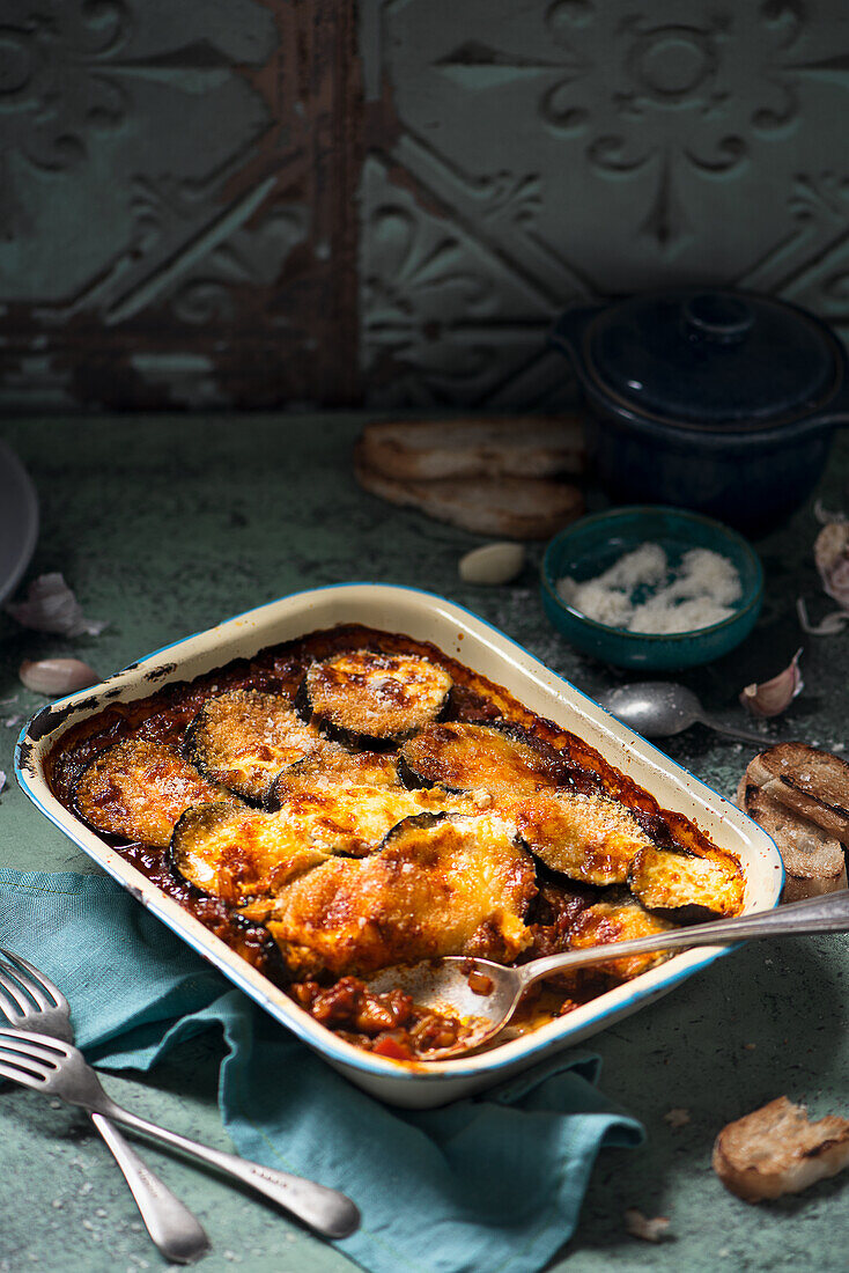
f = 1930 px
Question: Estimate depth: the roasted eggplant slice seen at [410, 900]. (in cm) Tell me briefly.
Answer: Looks like 73.2 centimeters.

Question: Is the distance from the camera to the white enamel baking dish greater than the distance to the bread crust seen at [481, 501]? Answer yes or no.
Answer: No

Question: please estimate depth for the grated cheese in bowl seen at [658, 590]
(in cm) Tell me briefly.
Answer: 91.9 centimeters.

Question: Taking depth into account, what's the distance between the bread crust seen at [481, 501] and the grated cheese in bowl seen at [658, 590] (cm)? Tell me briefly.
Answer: Estimated: 11.6 centimeters.

